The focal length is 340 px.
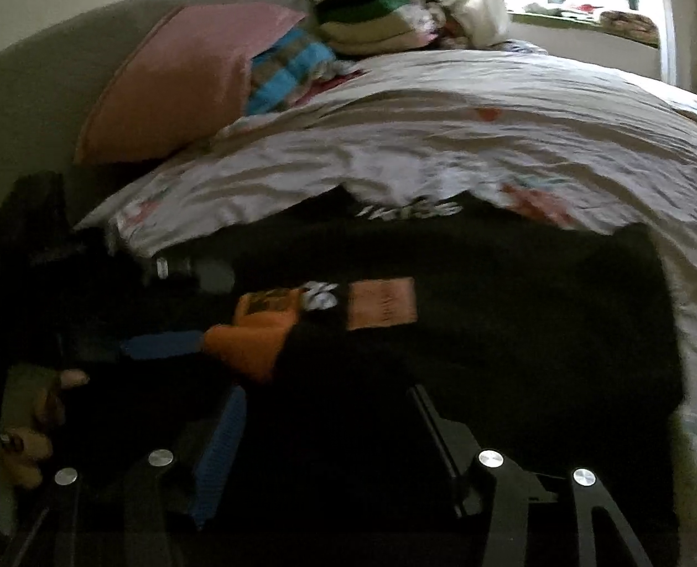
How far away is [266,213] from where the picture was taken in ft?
1.208

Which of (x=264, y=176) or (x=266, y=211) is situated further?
(x=264, y=176)

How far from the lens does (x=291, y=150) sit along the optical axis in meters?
0.498

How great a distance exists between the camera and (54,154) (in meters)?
0.521

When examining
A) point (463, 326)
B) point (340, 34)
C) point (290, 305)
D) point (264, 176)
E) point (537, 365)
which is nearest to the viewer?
point (537, 365)

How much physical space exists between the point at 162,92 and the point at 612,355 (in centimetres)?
81.1

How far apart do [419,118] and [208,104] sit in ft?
1.336

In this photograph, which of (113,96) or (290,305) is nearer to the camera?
(290,305)

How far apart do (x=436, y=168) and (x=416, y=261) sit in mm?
187

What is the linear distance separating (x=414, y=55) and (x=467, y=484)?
1.572 m

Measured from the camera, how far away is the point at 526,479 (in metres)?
0.063

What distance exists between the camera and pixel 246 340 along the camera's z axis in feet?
0.618

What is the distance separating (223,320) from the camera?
0.224 metres

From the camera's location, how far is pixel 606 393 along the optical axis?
134 mm

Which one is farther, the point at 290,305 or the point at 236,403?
the point at 290,305

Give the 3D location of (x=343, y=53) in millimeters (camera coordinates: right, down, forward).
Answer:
(-6, -1197, 1474)

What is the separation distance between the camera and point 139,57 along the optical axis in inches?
23.70

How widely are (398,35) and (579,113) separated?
1271 mm

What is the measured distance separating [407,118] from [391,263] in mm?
351

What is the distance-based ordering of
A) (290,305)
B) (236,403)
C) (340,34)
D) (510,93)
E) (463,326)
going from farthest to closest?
(340,34)
(510,93)
(290,305)
(463,326)
(236,403)

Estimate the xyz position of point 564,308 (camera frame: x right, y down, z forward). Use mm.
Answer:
(134, 13, 179)

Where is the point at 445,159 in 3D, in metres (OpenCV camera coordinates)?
(0.120, -0.154, 0.389)

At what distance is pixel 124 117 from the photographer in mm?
571
